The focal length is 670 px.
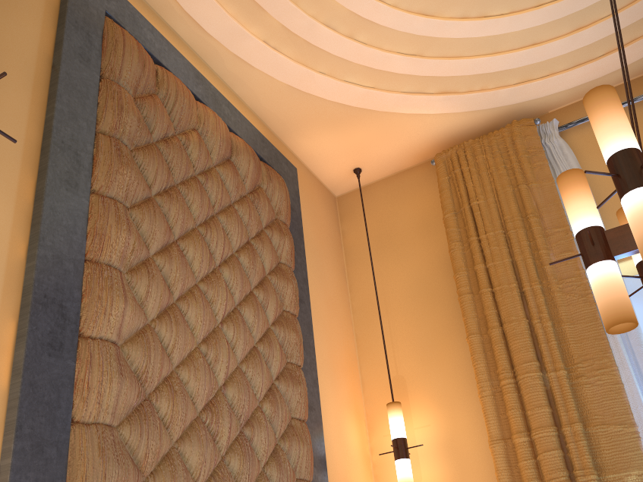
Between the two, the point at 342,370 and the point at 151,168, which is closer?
the point at 151,168

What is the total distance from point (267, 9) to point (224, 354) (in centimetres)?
185

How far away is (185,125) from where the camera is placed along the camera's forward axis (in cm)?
326

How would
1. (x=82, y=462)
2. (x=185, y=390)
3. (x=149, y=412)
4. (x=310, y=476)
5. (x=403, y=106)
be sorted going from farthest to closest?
(x=403, y=106)
(x=310, y=476)
(x=185, y=390)
(x=149, y=412)
(x=82, y=462)

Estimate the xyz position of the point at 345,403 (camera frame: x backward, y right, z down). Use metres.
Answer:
(-4.02, 0.15, 0.98)

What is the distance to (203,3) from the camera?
3.50 metres

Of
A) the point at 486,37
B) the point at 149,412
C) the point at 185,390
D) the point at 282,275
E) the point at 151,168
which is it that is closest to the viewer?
the point at 149,412

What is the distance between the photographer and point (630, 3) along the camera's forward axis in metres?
3.81

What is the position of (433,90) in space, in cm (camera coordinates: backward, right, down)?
(-424, 70, -93)

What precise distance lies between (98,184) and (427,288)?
2.45m

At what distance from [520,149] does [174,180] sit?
7.56 ft

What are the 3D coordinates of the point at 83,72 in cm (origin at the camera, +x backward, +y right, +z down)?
(-273, -95, -67)

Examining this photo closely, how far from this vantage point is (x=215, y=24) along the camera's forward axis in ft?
11.9

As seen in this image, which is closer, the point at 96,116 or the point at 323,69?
the point at 96,116

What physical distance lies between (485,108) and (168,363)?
2823 millimetres

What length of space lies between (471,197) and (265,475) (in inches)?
89.4

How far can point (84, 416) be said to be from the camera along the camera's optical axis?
209 centimetres

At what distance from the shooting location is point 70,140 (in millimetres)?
2517

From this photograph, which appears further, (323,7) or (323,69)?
(323,69)

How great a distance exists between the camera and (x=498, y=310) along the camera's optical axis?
12.9 ft

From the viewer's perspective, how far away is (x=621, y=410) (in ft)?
11.1

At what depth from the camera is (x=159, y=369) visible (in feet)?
8.03

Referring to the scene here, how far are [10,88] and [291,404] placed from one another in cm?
185
